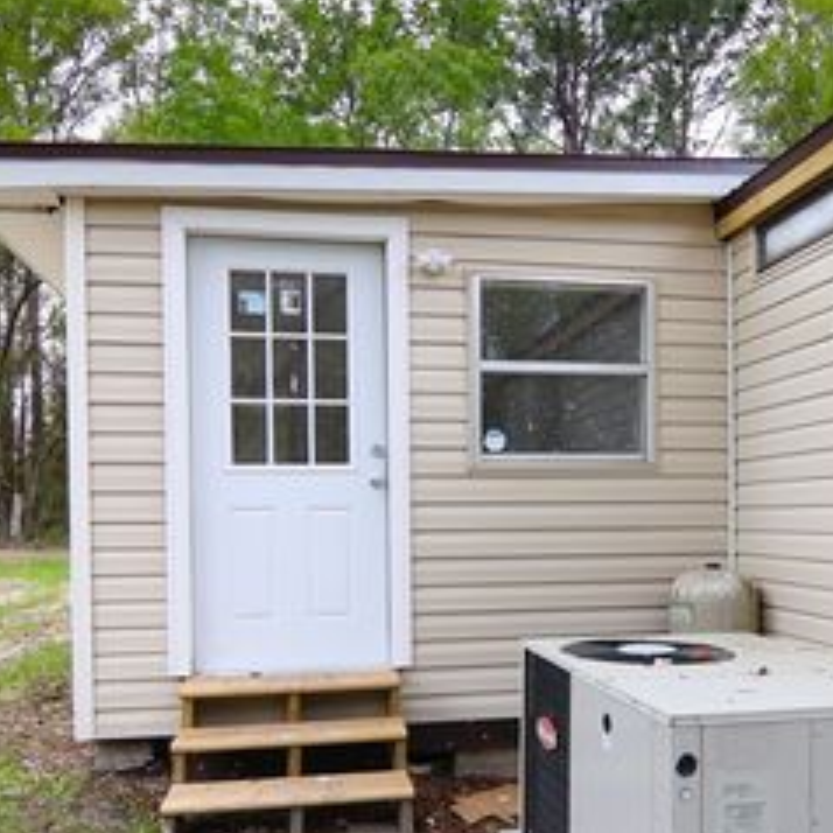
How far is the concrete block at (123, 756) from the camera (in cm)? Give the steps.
Edge pixels: (91, 756), (155, 756)
Actual size ≈ 26.6 cm
Apparent size = 155 - 91 = 64 px
Focal length ≈ 1020 px
Distance = focal length · actual size / apparent size = 1020 · 26.6 / 64 = 423.9 cm
